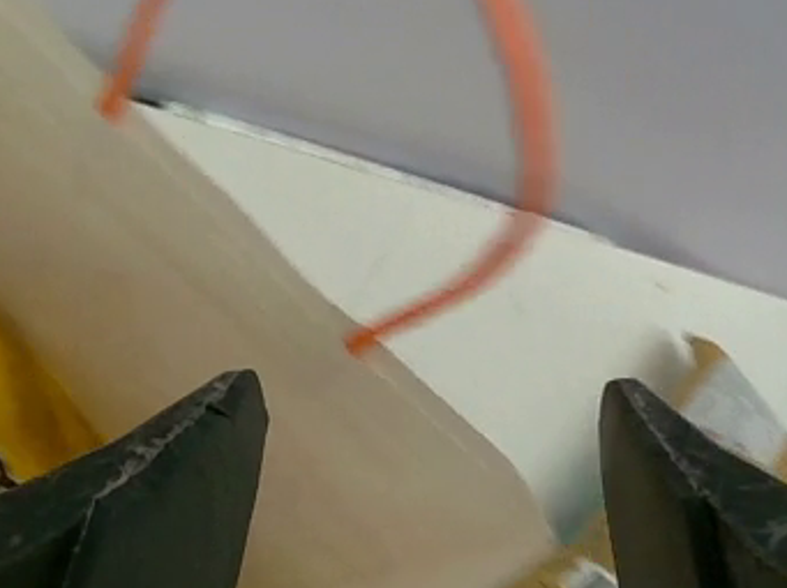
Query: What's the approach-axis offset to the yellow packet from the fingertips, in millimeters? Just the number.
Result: 96
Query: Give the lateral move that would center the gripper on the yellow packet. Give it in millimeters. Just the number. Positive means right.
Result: -163
